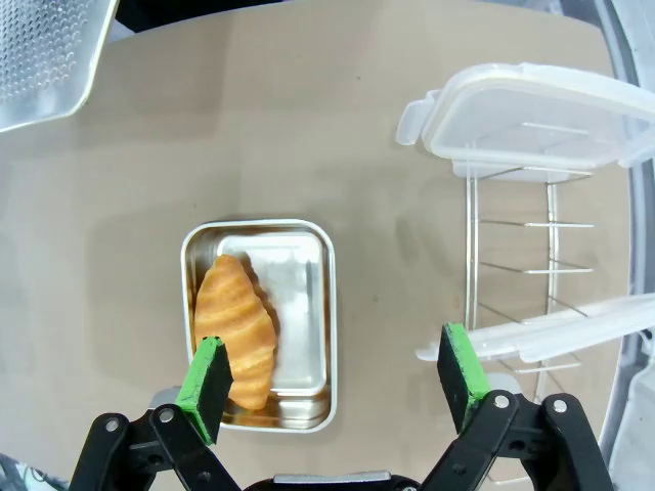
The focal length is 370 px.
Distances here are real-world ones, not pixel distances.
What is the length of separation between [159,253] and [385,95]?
0.883 feet

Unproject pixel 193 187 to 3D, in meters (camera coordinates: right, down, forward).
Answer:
(-0.129, -0.065, 0.343)

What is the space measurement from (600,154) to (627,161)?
3.2cm

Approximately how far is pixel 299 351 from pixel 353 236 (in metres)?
0.121

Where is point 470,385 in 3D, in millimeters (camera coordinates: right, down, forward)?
(41, 37, 97)

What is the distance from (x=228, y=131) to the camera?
0.336m

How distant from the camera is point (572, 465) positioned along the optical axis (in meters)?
0.063

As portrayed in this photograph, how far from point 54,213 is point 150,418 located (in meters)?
0.393

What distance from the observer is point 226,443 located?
371 millimetres

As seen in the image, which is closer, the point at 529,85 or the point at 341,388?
the point at 529,85

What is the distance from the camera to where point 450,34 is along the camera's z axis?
314 mm

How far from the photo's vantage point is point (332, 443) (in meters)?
0.363

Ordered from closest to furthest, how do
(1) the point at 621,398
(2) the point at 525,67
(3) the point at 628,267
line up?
(2) the point at 525,67 → (3) the point at 628,267 → (1) the point at 621,398

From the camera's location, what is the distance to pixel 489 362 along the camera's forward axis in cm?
34.2

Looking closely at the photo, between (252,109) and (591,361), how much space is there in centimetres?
45.2

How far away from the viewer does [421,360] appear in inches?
13.70

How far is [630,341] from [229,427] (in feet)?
5.168

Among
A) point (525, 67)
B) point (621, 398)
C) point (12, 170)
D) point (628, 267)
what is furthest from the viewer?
point (621, 398)

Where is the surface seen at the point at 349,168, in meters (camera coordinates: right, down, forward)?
(0.020, -0.079, 0.334)

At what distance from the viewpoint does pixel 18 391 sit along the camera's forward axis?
388mm

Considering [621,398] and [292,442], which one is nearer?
[292,442]

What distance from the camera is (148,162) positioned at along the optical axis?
343 mm

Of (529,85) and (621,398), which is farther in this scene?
(621,398)
